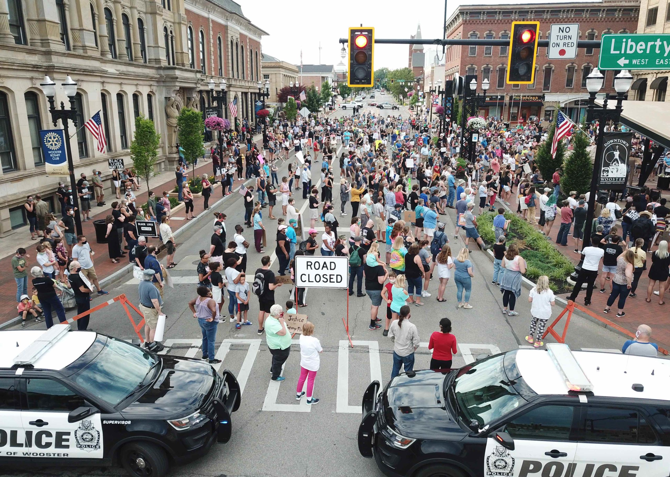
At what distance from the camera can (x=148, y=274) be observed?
9.38m

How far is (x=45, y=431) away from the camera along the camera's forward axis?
5.98 m

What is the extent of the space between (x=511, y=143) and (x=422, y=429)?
117 ft

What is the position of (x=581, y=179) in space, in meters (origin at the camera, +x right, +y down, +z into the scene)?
(10.81, -2.60, 21.45)

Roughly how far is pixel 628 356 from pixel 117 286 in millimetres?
12140

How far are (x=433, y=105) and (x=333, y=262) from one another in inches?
2556

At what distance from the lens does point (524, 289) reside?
13.6m

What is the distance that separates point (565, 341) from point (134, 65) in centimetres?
2832

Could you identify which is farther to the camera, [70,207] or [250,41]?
[250,41]

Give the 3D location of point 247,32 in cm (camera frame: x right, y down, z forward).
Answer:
(-1066, -2524, 5981)

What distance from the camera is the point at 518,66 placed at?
37.8ft

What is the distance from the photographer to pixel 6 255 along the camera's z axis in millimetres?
15852

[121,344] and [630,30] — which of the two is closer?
[121,344]

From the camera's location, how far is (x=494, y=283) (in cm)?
1355

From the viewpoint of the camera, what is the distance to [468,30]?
65.9m

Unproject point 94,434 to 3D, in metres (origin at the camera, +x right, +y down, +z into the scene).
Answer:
(-2.94, 2.41, 6.00)

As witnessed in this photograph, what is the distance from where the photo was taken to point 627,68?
11.0 metres

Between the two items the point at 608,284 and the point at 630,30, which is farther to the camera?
the point at 630,30

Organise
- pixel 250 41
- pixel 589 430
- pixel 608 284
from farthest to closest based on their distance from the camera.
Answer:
1. pixel 250 41
2. pixel 608 284
3. pixel 589 430

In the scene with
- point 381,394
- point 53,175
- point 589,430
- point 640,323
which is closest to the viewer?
point 589,430

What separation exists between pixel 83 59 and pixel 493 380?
23.6 metres

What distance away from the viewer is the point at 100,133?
1903cm

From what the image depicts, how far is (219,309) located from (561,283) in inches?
365
